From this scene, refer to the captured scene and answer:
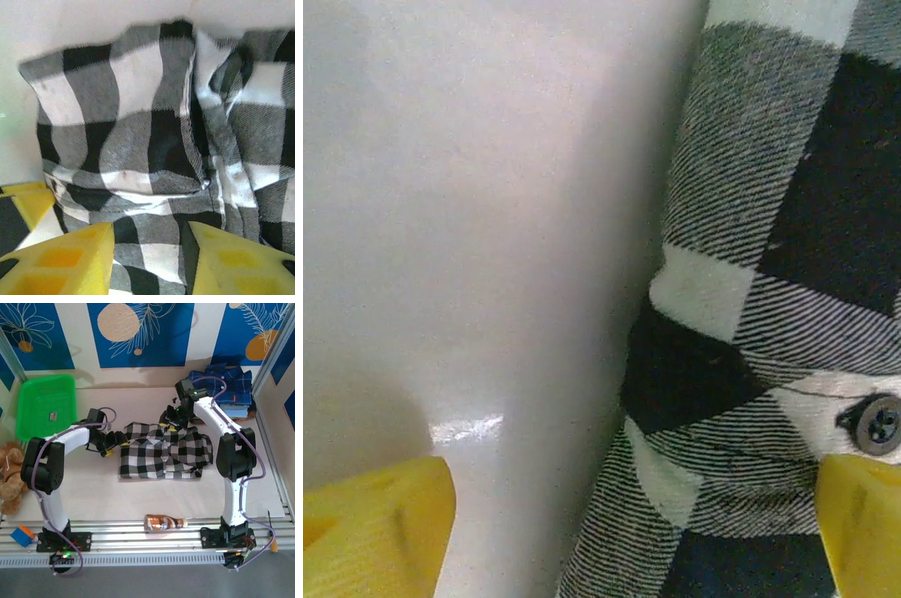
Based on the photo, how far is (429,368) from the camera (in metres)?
0.09

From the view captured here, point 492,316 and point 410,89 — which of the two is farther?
point 492,316

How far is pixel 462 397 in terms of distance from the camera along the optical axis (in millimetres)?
98

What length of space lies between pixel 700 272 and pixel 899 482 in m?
0.05

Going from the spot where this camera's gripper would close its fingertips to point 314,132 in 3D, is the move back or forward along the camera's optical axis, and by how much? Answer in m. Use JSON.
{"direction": "back", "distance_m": 0.023}

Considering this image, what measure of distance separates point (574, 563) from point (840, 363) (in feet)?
0.23

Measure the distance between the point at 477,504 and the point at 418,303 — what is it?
50 millimetres

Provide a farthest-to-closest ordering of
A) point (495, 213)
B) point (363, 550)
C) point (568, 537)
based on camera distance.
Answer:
point (568, 537) → point (495, 213) → point (363, 550)

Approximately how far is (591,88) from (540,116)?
0.01 m

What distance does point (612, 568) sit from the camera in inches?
3.96

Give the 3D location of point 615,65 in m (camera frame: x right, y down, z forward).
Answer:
(0.002, -0.043, 0.091)

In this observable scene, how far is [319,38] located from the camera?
67mm

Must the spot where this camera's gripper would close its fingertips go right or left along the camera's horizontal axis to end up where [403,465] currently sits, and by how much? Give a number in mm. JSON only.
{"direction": "left", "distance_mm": 41}

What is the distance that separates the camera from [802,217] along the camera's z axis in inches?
3.24

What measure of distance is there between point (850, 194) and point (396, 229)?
0.251 ft

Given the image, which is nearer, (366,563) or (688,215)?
(366,563)

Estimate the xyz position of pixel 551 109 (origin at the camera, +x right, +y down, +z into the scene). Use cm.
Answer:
(-0.9, -3.4, 8.7)

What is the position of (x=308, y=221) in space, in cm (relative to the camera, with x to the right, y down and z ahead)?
(-4.3, -1.1, 7.4)

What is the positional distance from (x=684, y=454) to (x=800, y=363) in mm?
27

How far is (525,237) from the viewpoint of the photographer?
93 millimetres

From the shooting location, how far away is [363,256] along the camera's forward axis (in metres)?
0.08

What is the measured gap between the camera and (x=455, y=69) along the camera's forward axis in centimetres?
7.7

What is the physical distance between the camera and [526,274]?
0.10 metres

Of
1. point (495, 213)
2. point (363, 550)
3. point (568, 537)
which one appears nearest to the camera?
point (363, 550)

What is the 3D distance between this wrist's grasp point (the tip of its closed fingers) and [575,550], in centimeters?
2.9

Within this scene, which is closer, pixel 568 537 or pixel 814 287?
pixel 814 287

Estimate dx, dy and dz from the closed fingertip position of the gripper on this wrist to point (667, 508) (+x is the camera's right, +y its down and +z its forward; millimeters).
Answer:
(7, 6, 1)
